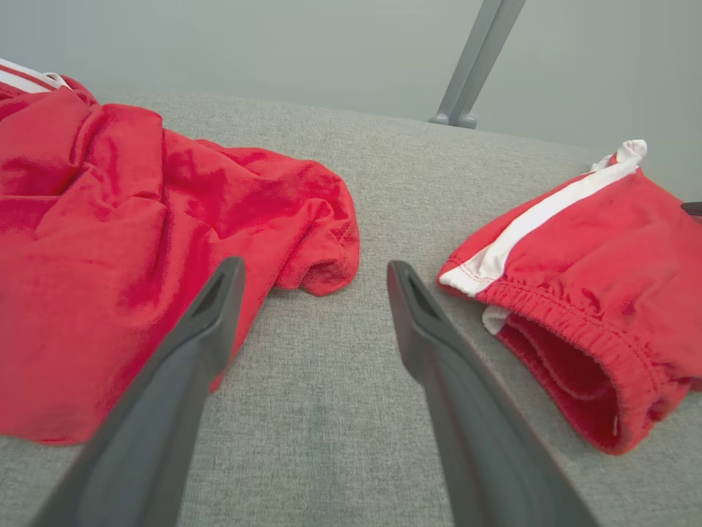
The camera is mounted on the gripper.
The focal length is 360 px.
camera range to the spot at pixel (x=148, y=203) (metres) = 0.160
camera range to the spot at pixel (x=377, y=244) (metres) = 0.219
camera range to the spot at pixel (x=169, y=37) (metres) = 0.406
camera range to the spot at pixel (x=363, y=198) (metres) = 0.243
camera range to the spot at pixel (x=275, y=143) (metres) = 0.265
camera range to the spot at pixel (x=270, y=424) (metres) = 0.143
